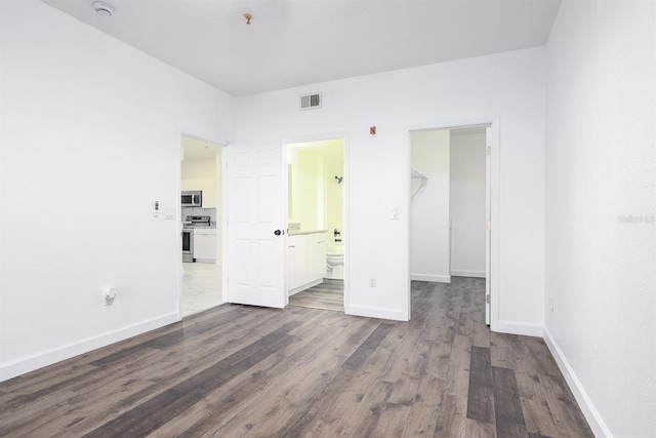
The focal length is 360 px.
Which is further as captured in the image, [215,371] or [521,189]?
[521,189]

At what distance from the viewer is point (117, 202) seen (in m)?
3.23

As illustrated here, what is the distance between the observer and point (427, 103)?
3.78 meters

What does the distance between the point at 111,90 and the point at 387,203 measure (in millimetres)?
2841

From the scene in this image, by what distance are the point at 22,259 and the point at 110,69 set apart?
174 centimetres

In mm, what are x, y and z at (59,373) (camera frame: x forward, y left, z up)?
(2559, 1902, -1099)

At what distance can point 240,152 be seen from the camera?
4.62 metres

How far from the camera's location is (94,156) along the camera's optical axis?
3049 mm

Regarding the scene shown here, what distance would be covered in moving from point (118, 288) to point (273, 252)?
5.60ft

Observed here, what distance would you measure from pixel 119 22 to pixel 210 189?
21.0 ft

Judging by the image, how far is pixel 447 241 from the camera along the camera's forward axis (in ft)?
19.5

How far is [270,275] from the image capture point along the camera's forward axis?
14.6 ft

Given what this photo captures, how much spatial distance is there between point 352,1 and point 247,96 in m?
2.35

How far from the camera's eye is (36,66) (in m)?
2.64

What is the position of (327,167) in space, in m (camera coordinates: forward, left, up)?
(7.72, 0.01, 1.10)

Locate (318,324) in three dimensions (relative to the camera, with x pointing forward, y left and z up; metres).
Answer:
(3.73, 0.10, -1.09)

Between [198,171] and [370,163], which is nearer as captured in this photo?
[370,163]

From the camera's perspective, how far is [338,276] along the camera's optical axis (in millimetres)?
6316

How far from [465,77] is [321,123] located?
162 centimetres

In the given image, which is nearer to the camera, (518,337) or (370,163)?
(518,337)

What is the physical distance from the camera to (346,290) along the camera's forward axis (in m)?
4.13

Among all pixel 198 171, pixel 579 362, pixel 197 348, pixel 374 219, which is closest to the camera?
pixel 579 362

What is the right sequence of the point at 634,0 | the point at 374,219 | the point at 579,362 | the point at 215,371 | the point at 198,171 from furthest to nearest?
the point at 198,171 > the point at 374,219 > the point at 215,371 > the point at 579,362 > the point at 634,0
